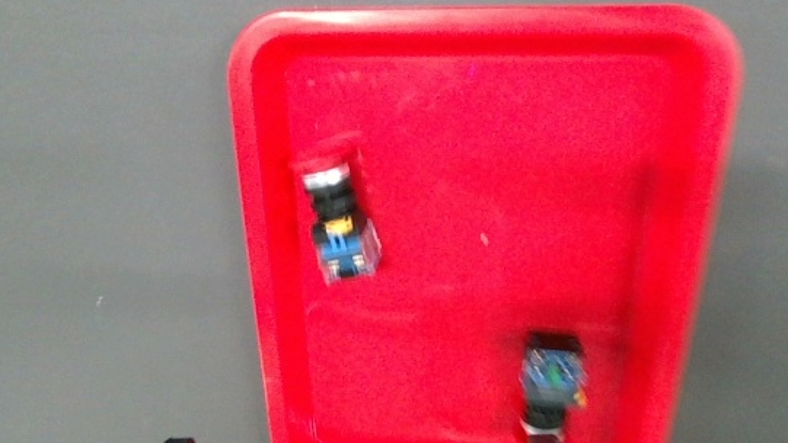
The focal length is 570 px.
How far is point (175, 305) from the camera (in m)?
0.401
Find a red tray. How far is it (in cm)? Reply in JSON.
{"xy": [539, 147], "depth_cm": 32.5}
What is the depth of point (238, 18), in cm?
32.3
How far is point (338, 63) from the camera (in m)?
0.323
